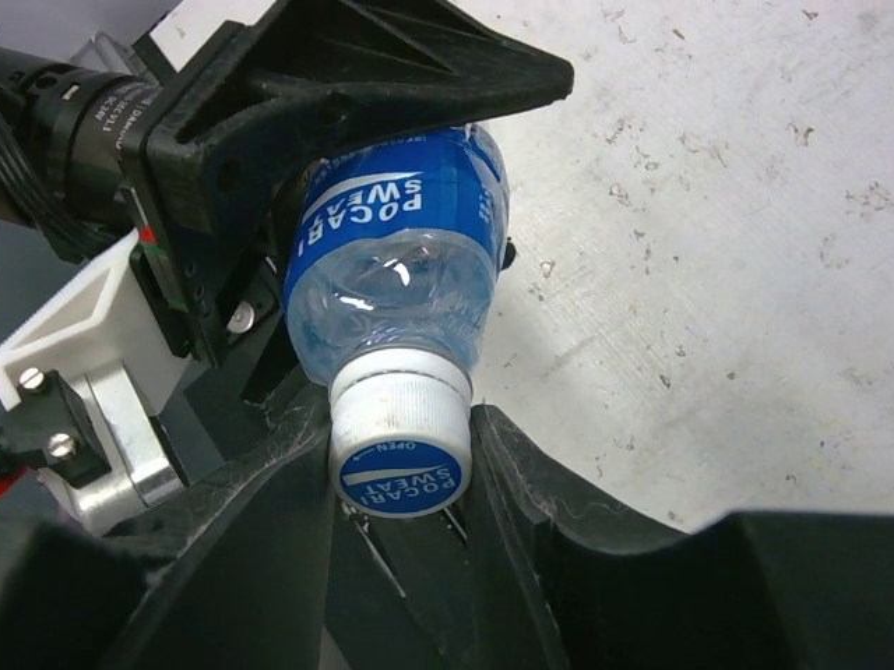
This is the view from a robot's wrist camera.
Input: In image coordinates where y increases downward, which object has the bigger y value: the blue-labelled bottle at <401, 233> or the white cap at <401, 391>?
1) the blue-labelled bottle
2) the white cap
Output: 2
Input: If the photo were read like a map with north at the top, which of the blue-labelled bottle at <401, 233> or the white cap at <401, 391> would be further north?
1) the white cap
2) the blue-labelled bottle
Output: 2
